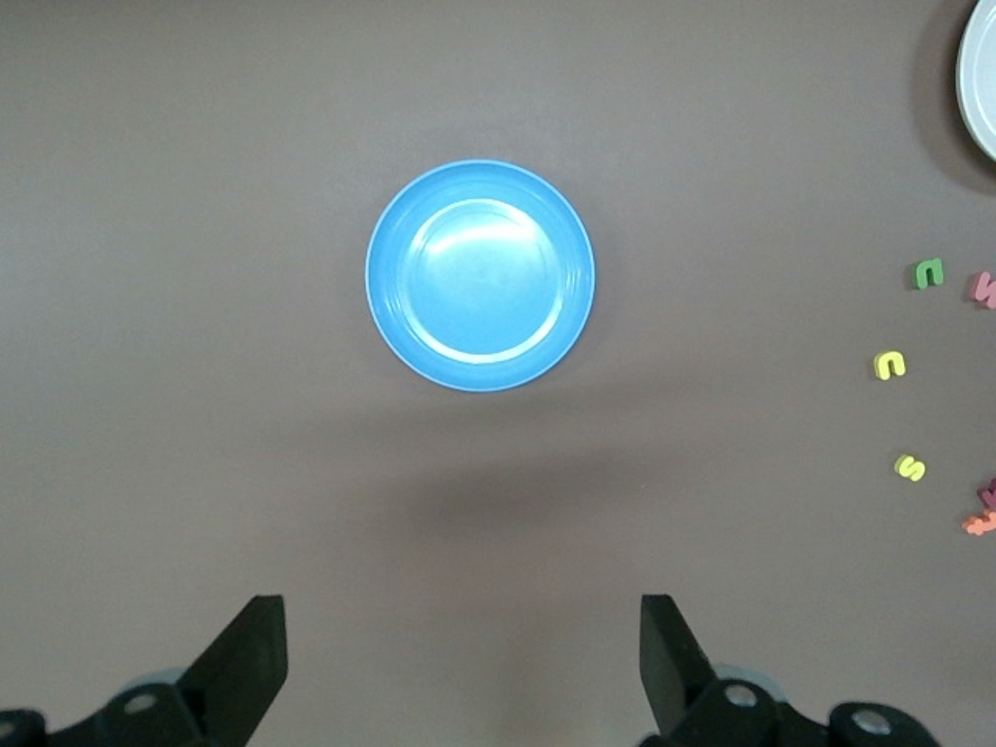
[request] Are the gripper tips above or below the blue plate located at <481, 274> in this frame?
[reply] below
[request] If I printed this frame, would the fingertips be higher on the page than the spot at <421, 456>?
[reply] no
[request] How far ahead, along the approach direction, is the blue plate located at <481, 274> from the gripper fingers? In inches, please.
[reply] 15.1 inches
